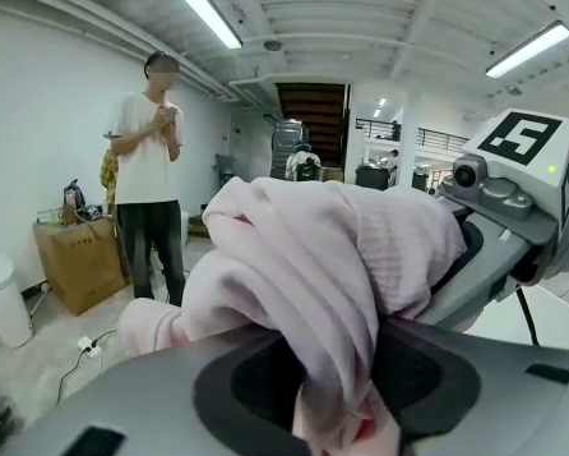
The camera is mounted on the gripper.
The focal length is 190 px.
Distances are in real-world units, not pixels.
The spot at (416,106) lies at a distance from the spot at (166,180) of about 3307 mm.
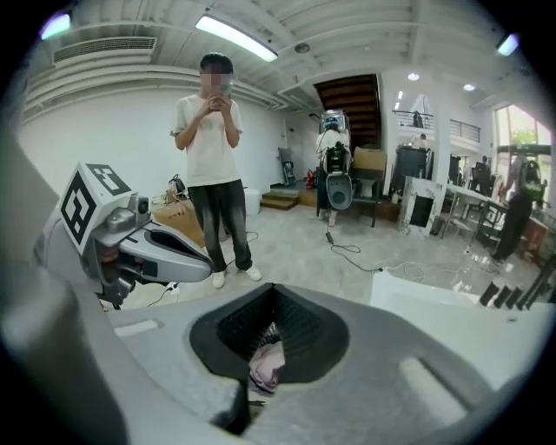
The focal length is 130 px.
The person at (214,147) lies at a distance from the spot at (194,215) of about 1009 mm.
